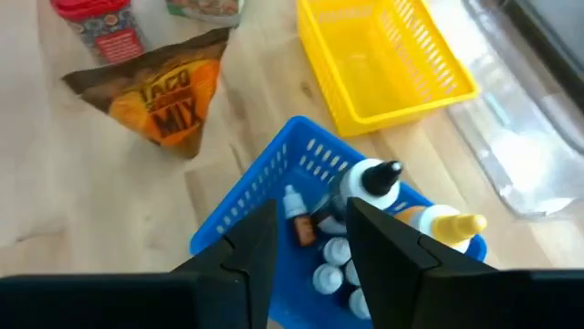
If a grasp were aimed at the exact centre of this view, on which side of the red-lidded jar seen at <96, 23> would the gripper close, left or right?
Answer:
right
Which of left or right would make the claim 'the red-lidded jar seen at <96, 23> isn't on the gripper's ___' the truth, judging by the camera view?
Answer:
right
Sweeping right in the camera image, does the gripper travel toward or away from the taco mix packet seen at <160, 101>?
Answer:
away from
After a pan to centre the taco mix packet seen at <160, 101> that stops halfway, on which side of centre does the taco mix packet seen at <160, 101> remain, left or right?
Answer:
left
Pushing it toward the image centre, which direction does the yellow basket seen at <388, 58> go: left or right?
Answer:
left
